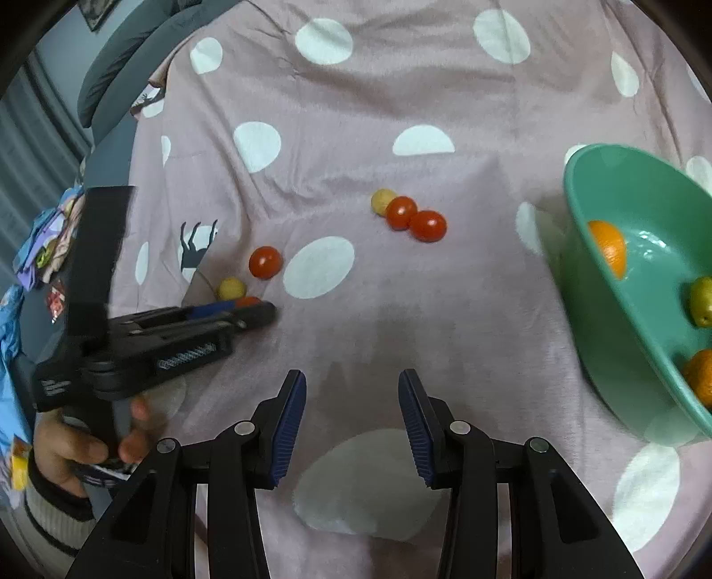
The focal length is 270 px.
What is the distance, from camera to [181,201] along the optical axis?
11.16 inches

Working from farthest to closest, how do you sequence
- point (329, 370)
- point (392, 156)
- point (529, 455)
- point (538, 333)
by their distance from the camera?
point (392, 156), point (329, 370), point (538, 333), point (529, 455)

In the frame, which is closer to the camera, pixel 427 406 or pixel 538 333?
pixel 427 406

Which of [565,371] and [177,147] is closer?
[565,371]

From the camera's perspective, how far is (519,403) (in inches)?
4.16

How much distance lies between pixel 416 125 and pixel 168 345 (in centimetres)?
31.8

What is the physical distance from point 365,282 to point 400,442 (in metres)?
0.12

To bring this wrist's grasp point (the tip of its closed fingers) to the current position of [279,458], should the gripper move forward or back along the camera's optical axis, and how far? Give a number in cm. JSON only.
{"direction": "back", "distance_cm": 6.1}

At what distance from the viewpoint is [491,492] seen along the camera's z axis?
0.05 metres

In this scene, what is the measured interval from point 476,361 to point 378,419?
6.2 centimetres

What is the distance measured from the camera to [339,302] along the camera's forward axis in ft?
0.68

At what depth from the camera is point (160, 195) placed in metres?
0.33

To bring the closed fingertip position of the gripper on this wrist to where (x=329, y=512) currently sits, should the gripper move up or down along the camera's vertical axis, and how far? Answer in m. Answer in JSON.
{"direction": "down", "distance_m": 0.055}

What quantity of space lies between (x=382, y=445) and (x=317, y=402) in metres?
0.05

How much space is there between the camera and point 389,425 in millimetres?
137

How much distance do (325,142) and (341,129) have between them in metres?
0.03

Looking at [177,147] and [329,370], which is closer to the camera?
[329,370]

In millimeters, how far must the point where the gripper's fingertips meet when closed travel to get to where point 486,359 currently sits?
70

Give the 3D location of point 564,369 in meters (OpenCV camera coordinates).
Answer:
(0.094, 0.029, 0.094)

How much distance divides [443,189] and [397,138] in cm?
10.2

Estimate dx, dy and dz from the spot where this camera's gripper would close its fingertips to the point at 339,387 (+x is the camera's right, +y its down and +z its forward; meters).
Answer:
(-0.010, 0.014, 0.035)

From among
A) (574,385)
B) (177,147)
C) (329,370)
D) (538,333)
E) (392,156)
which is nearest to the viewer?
(574,385)

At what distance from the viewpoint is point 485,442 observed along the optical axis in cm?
6.9

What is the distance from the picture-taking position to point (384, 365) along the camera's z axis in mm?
163

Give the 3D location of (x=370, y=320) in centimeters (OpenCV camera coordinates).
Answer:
(1.1, 1.0, 18.7)

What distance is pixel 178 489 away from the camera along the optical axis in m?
0.05

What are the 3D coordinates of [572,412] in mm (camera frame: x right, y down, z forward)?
(93, 46, 82)
